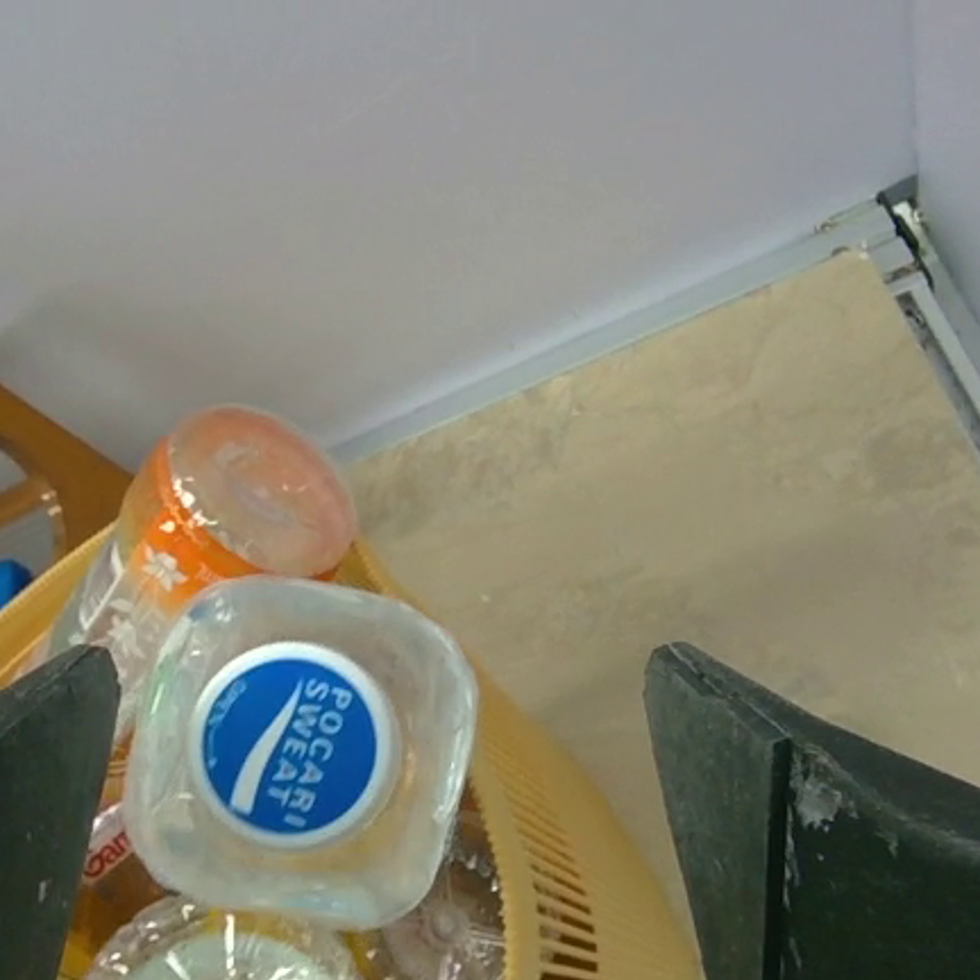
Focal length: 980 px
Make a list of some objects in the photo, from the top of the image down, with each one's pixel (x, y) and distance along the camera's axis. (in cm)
clear plastic bottle: [230, 491]; 26.6 cm
clear plastic bottle: [302, 749]; 13.5 cm

